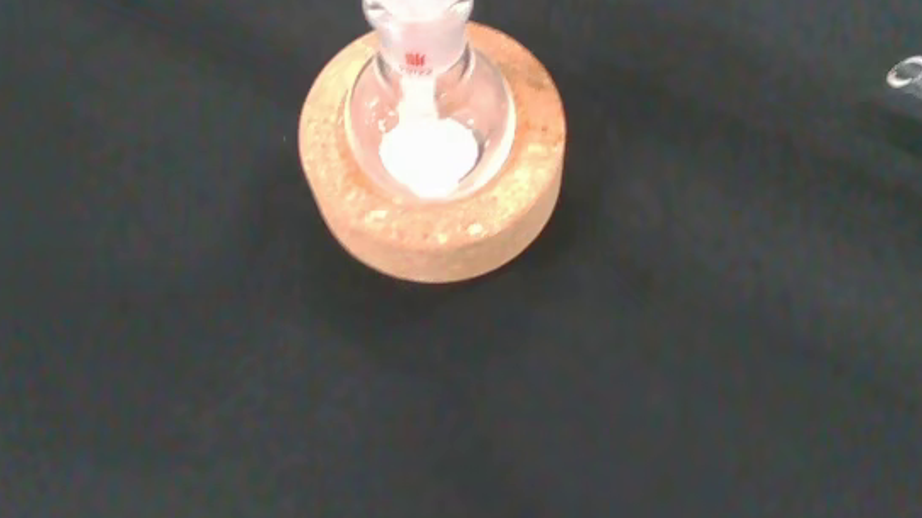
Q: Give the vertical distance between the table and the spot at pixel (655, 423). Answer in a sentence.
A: It's 0.0 inches up.
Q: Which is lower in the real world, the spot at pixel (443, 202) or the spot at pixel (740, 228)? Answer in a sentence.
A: It's the spot at pixel (740, 228).
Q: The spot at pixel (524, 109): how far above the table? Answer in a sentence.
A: It's 1.2 inches up.
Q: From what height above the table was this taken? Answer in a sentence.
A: The camera is at 11.7 inches.
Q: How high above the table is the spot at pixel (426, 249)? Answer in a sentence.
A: Its height is 1.0 inches.
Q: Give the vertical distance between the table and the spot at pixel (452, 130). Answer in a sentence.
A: Its height is 1.6 inches.
